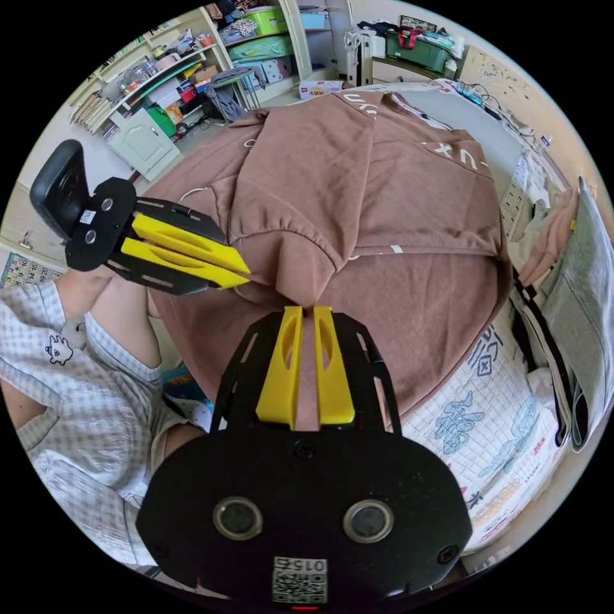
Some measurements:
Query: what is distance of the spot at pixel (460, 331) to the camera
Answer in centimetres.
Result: 16.2 centimetres
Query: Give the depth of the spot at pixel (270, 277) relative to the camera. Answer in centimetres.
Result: 17.7 centimetres
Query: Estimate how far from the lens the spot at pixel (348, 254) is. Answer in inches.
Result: 6.7 inches
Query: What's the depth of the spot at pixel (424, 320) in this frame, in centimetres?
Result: 17.0 centimetres
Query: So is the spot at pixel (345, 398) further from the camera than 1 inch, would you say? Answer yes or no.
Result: yes
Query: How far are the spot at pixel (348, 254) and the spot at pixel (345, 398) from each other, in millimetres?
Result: 143 millimetres
